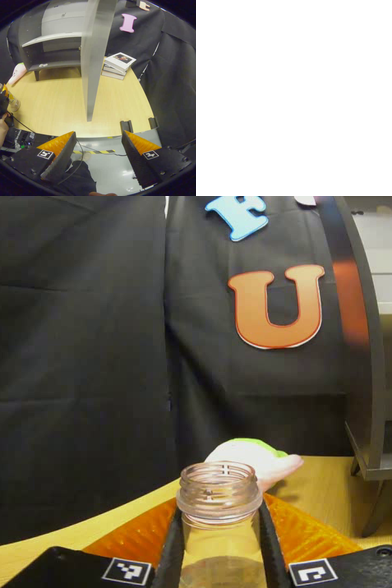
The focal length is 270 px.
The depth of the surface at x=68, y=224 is 58.4 cm.
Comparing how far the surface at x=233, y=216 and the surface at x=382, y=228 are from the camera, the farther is the surface at x=233, y=216.
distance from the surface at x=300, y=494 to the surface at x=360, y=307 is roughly 38.1 cm
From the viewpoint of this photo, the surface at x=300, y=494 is 42.9 cm away.
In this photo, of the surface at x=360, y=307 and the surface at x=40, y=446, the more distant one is the surface at x=40, y=446.
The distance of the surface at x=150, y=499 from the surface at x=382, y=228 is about 82.3 cm.
